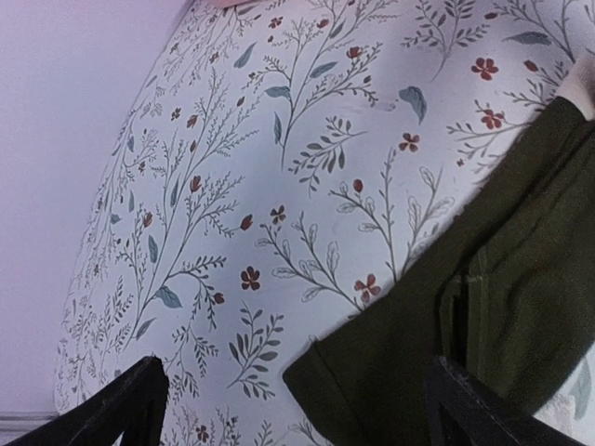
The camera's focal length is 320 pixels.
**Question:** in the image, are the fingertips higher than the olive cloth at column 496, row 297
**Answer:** no

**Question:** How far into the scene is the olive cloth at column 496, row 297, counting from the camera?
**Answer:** 11.4 centimetres

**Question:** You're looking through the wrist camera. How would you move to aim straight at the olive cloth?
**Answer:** 8.6 centimetres to the right, then 0.8 centimetres up

